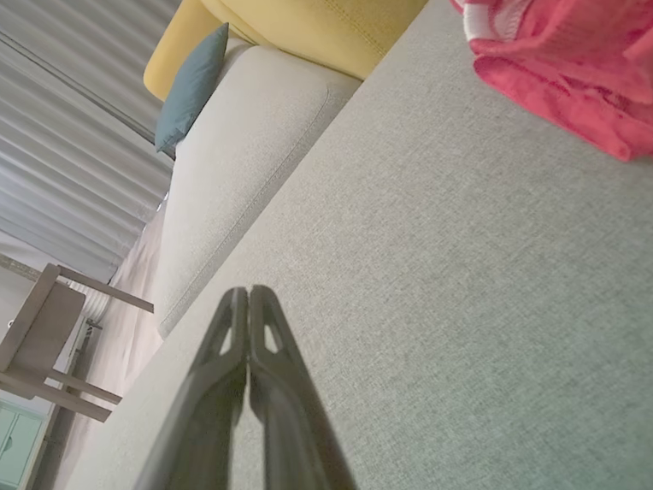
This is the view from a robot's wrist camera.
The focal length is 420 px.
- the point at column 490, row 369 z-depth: 17.7 centimeters
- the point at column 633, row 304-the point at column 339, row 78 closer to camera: the point at column 633, row 304
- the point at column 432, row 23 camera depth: 38.1 centimeters
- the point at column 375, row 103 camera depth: 37.6 centimeters
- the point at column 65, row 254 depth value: 377.3 centimeters
